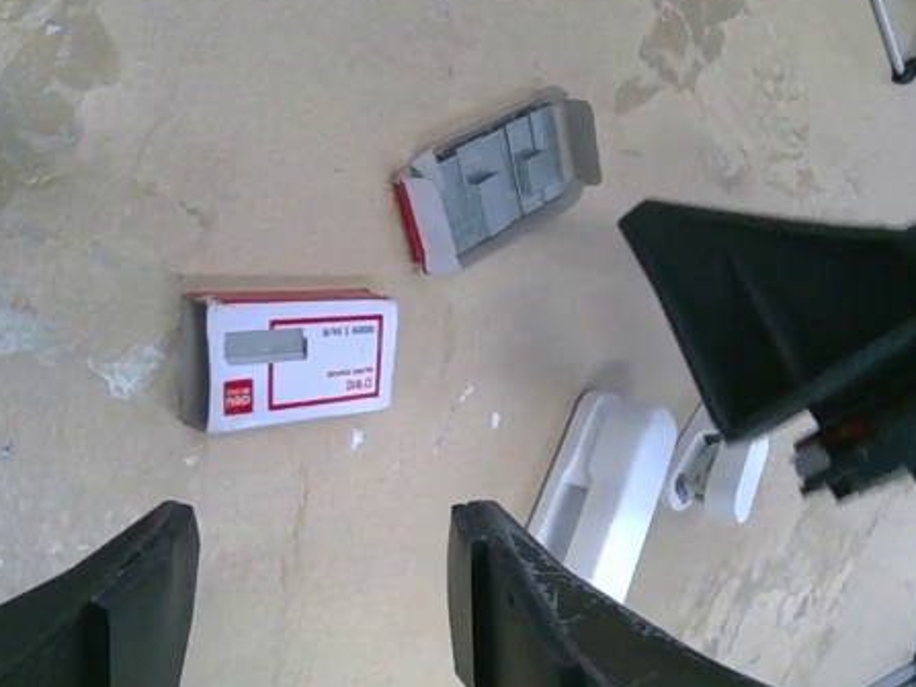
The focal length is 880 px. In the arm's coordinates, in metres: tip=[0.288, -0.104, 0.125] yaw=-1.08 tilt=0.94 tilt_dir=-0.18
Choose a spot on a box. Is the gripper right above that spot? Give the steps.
Box: pixel (285, 351)
Going straight down, the gripper lands at: (67, 415)
Offset right in the picture ≈ 0.059 m
Offset up in the picture ≈ 0.015 m
Picture right, in the arm's axes = (cos(yaw), sin(yaw)) = (cos(-1.08), sin(-1.08)) = (0.471, -0.882)
Picture up, in the arm's axes = (-sin(yaw), cos(yaw)) = (0.882, 0.471)
Move = offset right × picture right + offset up × picture up = 0.059 × (0.471, -0.882) + 0.015 × (0.882, 0.471) = (0.041, -0.045) m
New position = tip + move = (0.288, -0.104) + (0.041, -0.045) = (0.329, -0.149) m
Length of the move = √(0.041² + (-0.045)²) = 0.061 m
Lined up (within 0.02 m)? 0.061 ≥ 0.02, so no
